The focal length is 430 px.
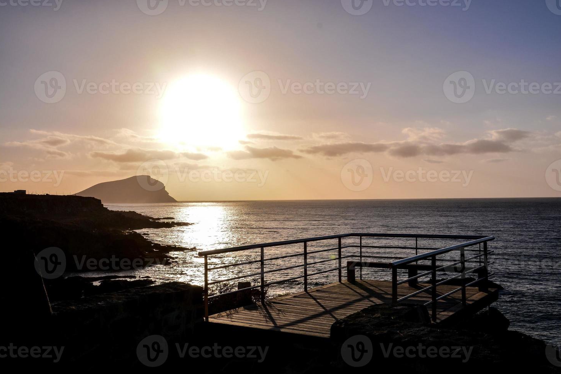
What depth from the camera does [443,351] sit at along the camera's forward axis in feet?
9.66

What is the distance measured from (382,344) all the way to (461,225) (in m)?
79.5

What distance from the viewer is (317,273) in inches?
387

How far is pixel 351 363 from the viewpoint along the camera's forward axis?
3463mm

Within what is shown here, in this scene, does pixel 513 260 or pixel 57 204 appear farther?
pixel 57 204

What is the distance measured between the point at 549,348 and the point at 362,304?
3033 mm

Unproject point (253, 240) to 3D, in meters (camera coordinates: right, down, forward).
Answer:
(-3.66, 7.41, 59.06)

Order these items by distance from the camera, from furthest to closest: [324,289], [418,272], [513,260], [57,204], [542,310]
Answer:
[57,204] → [513,260] → [418,272] → [542,310] → [324,289]

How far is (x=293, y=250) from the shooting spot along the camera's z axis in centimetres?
4224

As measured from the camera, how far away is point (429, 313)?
728 cm

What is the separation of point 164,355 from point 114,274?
1226 inches

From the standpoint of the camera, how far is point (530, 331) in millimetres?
17778

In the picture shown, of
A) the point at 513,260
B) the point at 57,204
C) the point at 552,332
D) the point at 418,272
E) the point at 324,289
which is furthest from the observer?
the point at 57,204

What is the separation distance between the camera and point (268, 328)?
20.5 feet

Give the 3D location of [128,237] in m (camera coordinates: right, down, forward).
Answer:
(-15.73, 5.27, 44.24)

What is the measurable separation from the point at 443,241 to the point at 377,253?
1639cm

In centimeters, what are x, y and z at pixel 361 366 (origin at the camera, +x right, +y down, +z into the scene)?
(65, 144, 342)

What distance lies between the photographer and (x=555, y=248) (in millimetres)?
43830

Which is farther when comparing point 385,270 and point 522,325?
point 385,270

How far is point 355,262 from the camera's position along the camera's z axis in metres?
10.4

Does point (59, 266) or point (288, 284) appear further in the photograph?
point (59, 266)

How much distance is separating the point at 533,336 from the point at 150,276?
83.6 feet

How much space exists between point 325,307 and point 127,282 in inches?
772
